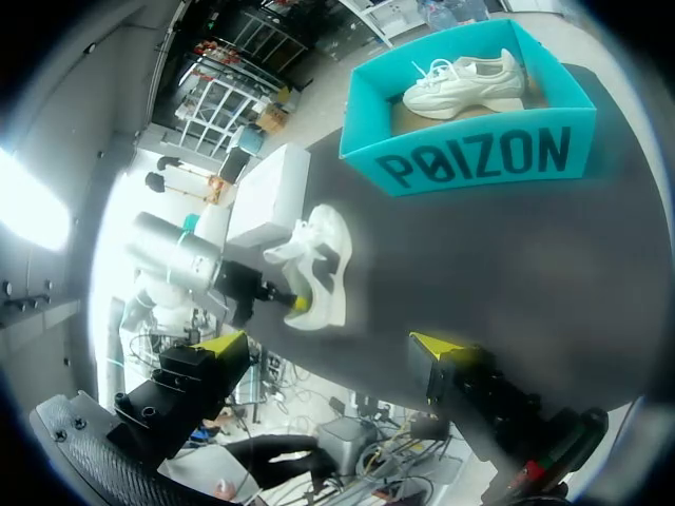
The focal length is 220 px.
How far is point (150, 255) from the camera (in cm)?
27.8
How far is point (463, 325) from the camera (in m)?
0.291
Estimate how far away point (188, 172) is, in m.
3.766
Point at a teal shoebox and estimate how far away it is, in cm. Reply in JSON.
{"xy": [475, 147], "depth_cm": 22.6}
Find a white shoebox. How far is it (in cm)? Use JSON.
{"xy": [270, 194], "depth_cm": 62.4}
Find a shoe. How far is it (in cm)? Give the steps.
Pixel: (314, 257)
Endpoints: (299, 221), (332, 325)
Size in pixels = sqrt((332 - 299)**2 + (325 - 221)**2) = 109 px
True size ~ 24.2 cm
Distance = focal length * true size / size in pixels = 220 * 24.2 / 109 = 48.8 cm
